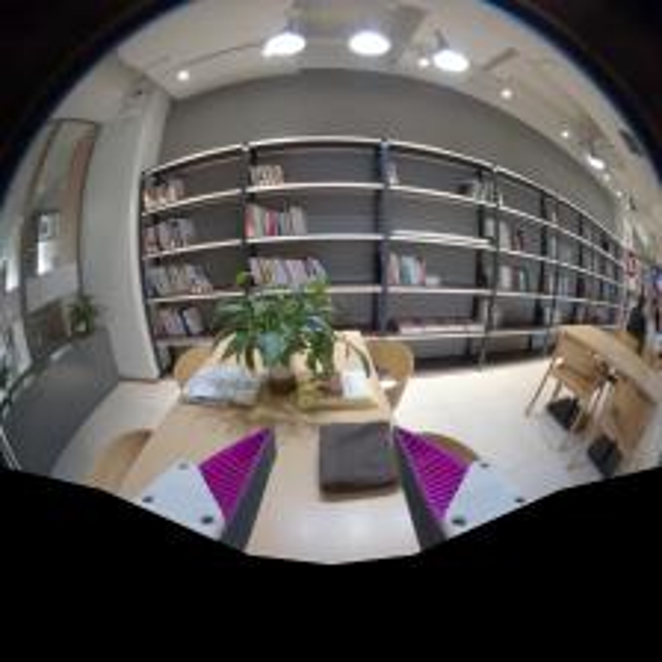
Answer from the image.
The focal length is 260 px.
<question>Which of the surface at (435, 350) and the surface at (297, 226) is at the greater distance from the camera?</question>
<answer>the surface at (435, 350)</answer>
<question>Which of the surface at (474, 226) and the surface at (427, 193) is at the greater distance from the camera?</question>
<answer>the surface at (474, 226)</answer>
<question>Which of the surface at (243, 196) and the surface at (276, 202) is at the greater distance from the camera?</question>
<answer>the surface at (276, 202)</answer>
